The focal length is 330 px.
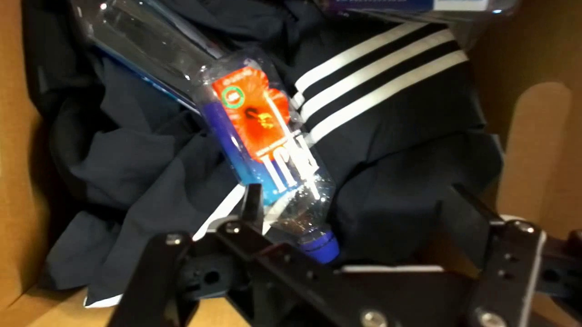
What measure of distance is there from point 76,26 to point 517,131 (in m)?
0.34

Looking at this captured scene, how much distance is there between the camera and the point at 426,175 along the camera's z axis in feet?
0.81

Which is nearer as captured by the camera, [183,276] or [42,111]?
[183,276]

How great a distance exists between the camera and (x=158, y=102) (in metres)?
0.28

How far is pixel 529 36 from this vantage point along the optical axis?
0.25 metres

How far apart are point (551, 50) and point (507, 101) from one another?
1.83 inches

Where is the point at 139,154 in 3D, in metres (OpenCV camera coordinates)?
(-0.117, -0.008, 0.255)

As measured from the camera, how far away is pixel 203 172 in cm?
28.6

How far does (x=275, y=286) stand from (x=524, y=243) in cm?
8.2

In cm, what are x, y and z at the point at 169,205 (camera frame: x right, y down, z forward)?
(-9.6, 3.2, 25.9)

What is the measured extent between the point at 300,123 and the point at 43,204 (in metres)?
0.23

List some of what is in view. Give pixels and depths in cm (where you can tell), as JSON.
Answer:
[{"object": "clear bottle", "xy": [259, 122]}, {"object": "purple-labelled bottle", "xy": [409, 4]}, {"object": "box walls", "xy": [11, 182], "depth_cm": 24.8}]

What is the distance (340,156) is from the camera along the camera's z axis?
0.26m

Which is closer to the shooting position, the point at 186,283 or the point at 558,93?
the point at 186,283

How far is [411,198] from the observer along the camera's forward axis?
0.811ft

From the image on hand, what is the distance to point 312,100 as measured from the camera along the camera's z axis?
0.859 feet

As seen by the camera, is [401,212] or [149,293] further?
[401,212]

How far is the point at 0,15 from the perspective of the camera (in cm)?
23.0
